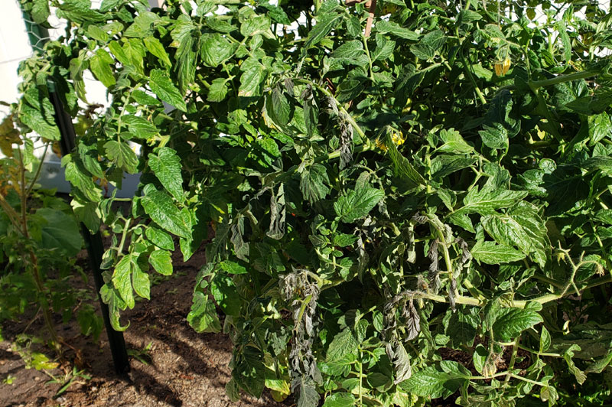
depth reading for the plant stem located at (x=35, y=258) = 2.0 m
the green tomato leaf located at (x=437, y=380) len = 0.1 m
